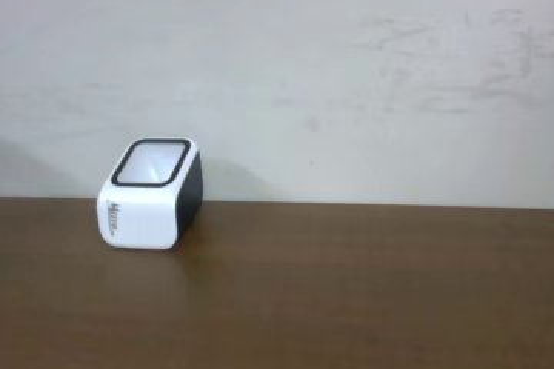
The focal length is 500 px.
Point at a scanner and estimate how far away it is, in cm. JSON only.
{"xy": [150, 196], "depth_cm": 51.9}
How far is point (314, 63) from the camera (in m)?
0.564
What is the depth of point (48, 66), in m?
0.609
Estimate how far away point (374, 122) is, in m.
0.584
